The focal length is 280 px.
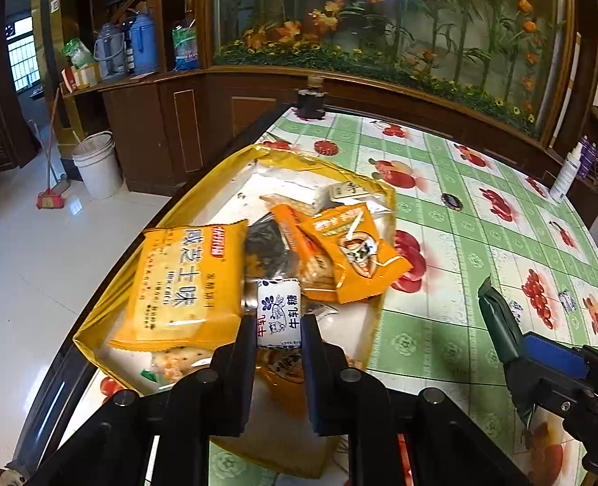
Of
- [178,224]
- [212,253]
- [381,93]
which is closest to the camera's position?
[212,253]

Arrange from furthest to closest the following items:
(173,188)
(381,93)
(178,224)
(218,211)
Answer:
(173,188) → (381,93) → (218,211) → (178,224)

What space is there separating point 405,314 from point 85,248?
158.5cm

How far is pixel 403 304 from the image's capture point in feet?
0.772

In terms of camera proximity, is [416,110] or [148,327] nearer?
[148,327]

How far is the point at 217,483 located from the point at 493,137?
151.1 cm

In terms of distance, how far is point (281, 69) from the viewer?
1054mm

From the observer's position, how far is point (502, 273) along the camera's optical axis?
0.273m

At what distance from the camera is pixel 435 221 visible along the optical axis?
0.328 metres

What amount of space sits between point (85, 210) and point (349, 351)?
188.5 centimetres

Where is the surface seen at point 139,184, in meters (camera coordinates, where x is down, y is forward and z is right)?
(-0.372, 1.479, -0.982)

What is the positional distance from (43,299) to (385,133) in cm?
160.4

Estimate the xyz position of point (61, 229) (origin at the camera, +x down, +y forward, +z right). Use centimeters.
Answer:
(-9.9, 125.8, -148.6)

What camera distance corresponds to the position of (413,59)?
3.196 ft

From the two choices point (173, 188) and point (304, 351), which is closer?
point (304, 351)

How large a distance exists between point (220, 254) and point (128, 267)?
0.085 meters

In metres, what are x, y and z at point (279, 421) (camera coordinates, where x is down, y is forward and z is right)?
(0.118, 0.155, -0.011)

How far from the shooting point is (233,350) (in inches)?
3.58

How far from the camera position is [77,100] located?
116.9cm

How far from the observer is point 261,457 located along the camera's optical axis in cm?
11.8

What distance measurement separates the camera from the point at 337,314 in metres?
0.220

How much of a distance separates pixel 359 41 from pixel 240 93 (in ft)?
2.045

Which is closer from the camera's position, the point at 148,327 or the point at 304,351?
the point at 304,351
